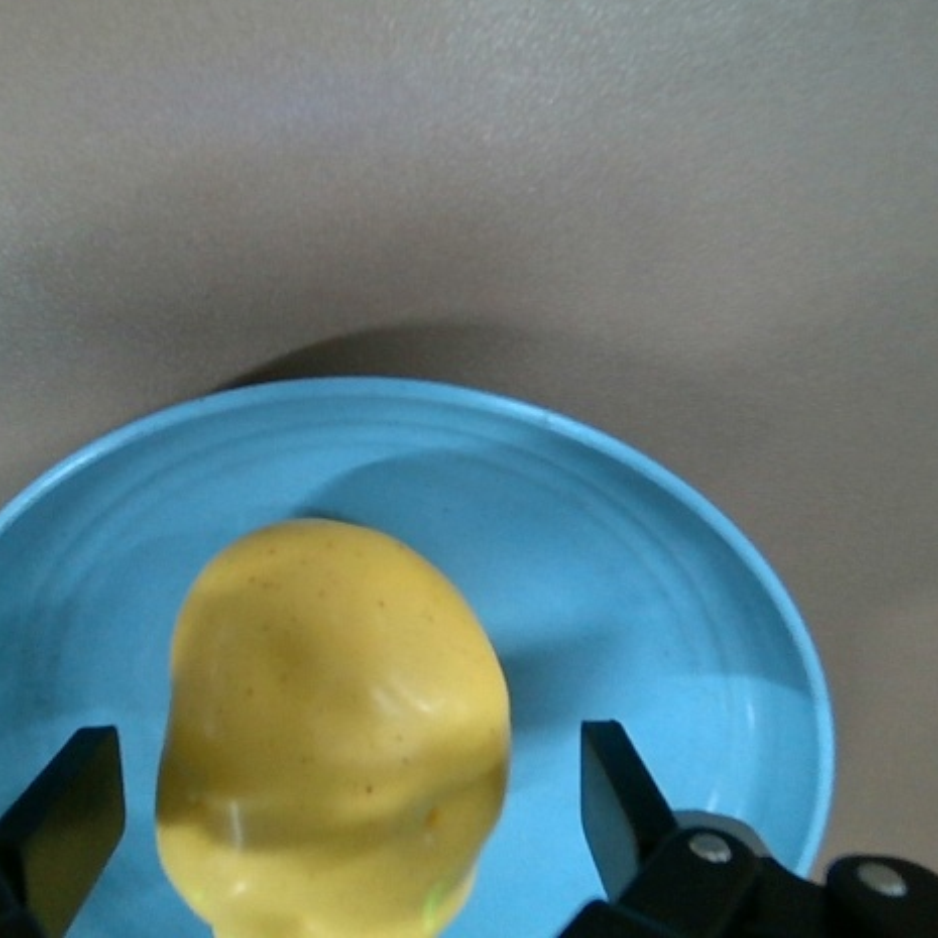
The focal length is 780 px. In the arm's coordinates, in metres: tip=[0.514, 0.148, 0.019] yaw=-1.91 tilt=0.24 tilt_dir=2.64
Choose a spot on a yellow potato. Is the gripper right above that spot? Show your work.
Yellow potato: pixel (335, 727)
Going straight down, the gripper lands at: (353, 741)
Offset right in the picture ≈ 0.001 m
Offset up in the picture ≈ 0.026 m
Picture right, in the arm's axes = (cos(yaw), sin(yaw)) = (cos(-1.91), sin(-1.91)) = (-0.333, -0.943)
Picture up, in the arm's axes = (-sin(yaw), cos(yaw)) = (0.943, -0.333)
Move = offset right × picture right + offset up × picture up = 0.001 × (-0.333, -0.943) + 0.026 × (0.943, -0.333) = (0.024, -0.010) m
Goal = tip + move = (0.514, 0.148) + (0.024, -0.010) = (0.538, 0.138) m
Distance to move = √(0.024² + (-0.010)²) = 0.026 m
Lined up (within 0.02 m)? 0.026 ≥ 0.02, so no
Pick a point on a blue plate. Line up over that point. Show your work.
Blue plate: pixel (662, 577)
Going straight down, the gripper lands at: (353, 741)
Offset right in the picture ≈ 0.066 m
Offset up in the picture ≈ 0.031 m
Picture right, in the arm's axes = (cos(yaw), sin(yaw)) = (cos(-1.91), sin(-1.91)) = (-0.333, -0.943)
Picture up, in the arm's axes = (-sin(yaw), cos(yaw)) = (0.943, -0.333)
Move = offset right × picture right + offset up × picture up = 0.066 × (-0.333, -0.943) + 0.031 × (0.943, -0.333) = (0.007, -0.073) m
Goal = tip + move = (0.514, 0.148) + (0.007, -0.073) = (0.521, 0.075) m
Distance to move = √(0.007² + (-0.073)²) = 0.073 m
Already lined up (within 0.02 m)? 0.073 ≥ 0.02, so no
